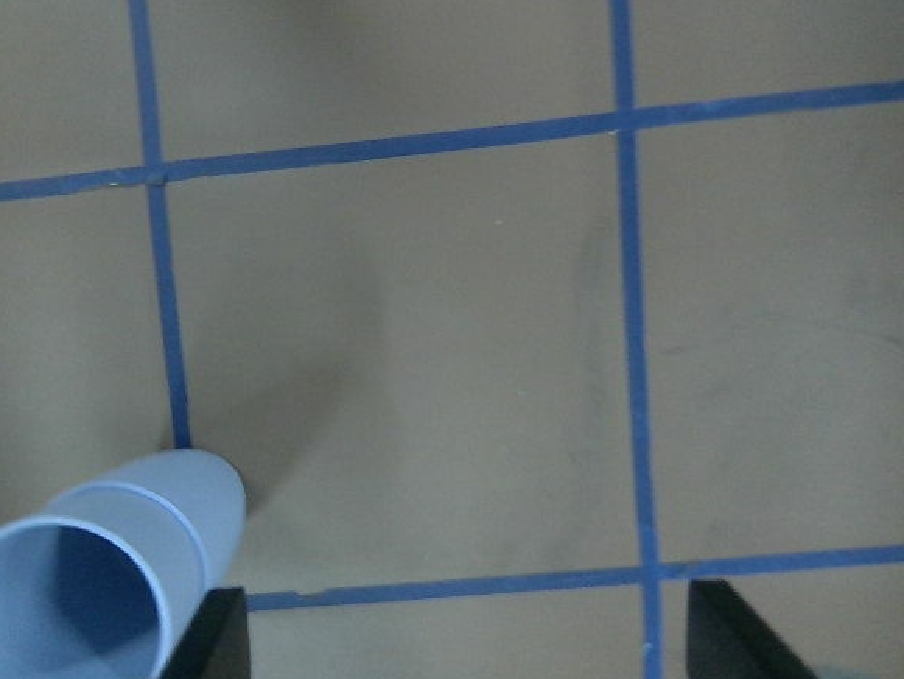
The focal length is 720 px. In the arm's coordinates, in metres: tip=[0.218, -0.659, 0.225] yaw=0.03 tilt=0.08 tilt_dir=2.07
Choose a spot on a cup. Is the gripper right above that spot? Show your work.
Cup: at (72, 603)
Spot straight below the gripper: (452, 437)
Error right in the image ≈ -0.171 m
Error up in the image ≈ -0.058 m
Image right, in the arm's axes = (cos(yaw), sin(yaw)) = (cos(0.03), sin(0.03)) = (1.000, 0.030)
Image up, in the arm's axes = (-sin(yaw), cos(yaw)) = (-0.030, 1.000)
Move = error right * image right + error up * image up = -0.171 * (1.000, 0.030) + (-0.058) * (-0.030, 1.000) = (-0.169, -0.063) m
Goal = tip + move = (0.218, -0.659) + (-0.169, -0.063) = (0.049, -0.722) m
Distance to move = sqrt((-0.169)^2 + (-0.063)^2) = 0.180 m
Lined up (within 0.02 m)? 0.180 >= 0.02, so no
